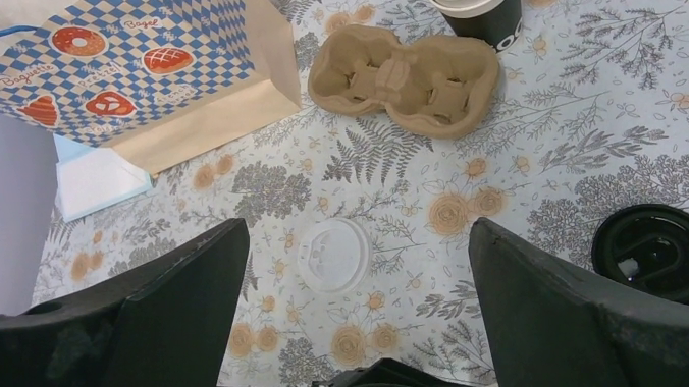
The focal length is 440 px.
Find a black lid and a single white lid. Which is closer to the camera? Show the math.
Black lid: pixel (657, 253), depth ≈ 34.5 cm
Single white lid: pixel (331, 253), depth ≈ 47.6 cm
Comparison: 34.5 < 47.6
Closer: black lid
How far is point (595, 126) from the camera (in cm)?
41.3
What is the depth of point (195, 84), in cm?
50.2
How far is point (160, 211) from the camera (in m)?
0.659
